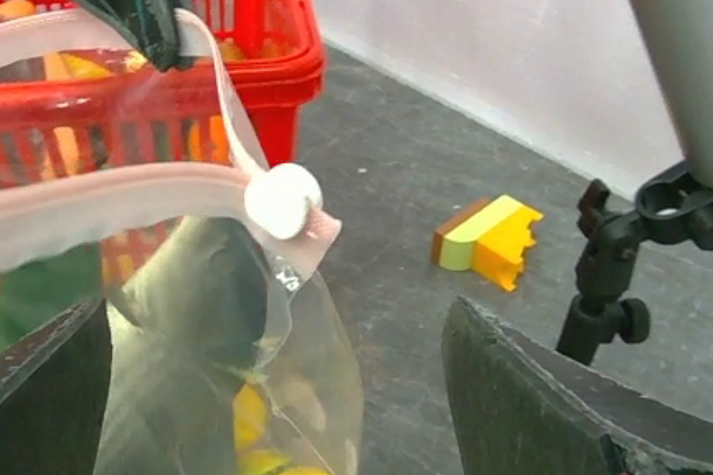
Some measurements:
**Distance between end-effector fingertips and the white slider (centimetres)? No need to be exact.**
My estimate: 3 centimeters.

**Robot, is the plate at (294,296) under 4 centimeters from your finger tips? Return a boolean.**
I can't tell, because I don't see any plate.

